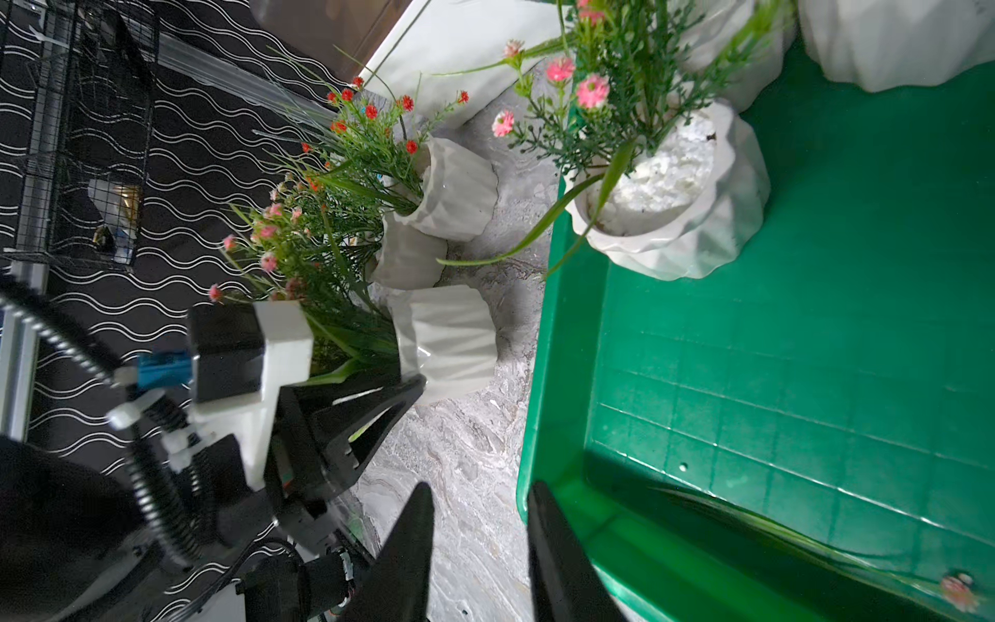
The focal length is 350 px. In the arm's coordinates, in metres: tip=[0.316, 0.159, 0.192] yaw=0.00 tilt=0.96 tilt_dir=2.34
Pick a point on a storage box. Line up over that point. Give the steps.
Storage box: pixel (753, 404)
Where the gripper would land: (687, 429)
Offset right in the image ≈ 0.036 m
Offset up in the image ≈ 0.017 m
Image right, in the arm's axes = (cos(yaw), sin(yaw)) = (cos(0.00), sin(0.00)) = (1.000, 0.000)
Image up, in the arm's axes = (-sin(yaw), cos(yaw)) = (0.000, 1.000)
Move = offset right · image right + offset up · image up = 0.036 · (1.000, 0.000) + 0.017 · (0.000, 1.000) = (0.036, 0.017) m
New position = tip + move = (0.316, 0.159) + (0.036, 0.017) = (0.352, 0.176) m
Distance to move = √(0.036² + 0.017²) = 0.040 m
Lined up before the move (within 0.02 m)? 0.040 ≥ 0.02, so no
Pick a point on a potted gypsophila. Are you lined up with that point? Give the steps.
Potted gypsophila: pixel (446, 339)
Where the gripper would land: (687, 429)
Offset right in the image ≈ -0.141 m
Offset up in the image ≈ 0.055 m
Image right, in the arm's axes = (cos(yaw), sin(yaw)) = (cos(0.00), sin(0.00)) = (1.000, 0.000)
Image up, in the arm's axes = (-sin(yaw), cos(yaw)) = (0.000, 1.000)
Move = offset right · image right + offset up · image up = -0.141 · (1.000, 0.000) + 0.055 · (0.000, 1.000) = (-0.141, 0.055) m
New position = tip + move = (0.316, 0.159) + (-0.141, 0.055) = (0.175, 0.214) m
Distance to move = √((-0.141)² + 0.055²) = 0.151 m
Lined up (within 0.02 m)? 0.151 ≥ 0.02, so no
